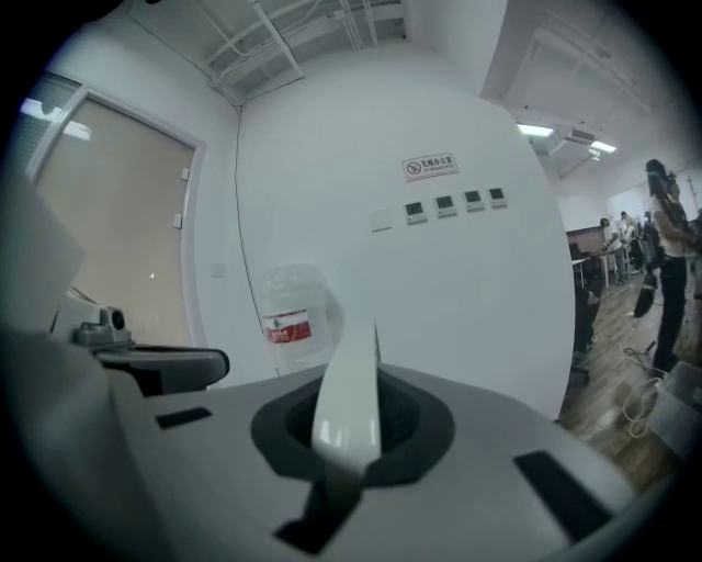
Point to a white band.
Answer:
(348, 384)

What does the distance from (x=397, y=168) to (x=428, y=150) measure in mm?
186

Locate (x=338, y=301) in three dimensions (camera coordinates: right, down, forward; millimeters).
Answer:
(-72, 98, 740)

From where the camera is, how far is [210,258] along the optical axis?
844 mm

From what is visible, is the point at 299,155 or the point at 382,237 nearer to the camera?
the point at 382,237

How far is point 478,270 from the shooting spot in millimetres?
595

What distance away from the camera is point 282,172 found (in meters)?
0.832

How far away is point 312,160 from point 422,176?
1.940 feet

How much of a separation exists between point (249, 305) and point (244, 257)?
0.957 feet

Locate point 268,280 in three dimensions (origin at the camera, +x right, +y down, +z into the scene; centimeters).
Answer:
(-29.9, 0.3, 53.6)

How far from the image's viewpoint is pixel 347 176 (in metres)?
0.734

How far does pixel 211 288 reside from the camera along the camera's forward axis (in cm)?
82.9

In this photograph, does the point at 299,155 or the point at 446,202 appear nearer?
the point at 446,202

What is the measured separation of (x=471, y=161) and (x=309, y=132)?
3.014ft

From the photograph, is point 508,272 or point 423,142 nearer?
point 508,272

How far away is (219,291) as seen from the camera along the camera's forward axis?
87.8 cm

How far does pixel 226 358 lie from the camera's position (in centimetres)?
11.3

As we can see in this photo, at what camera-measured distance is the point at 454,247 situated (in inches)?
24.43
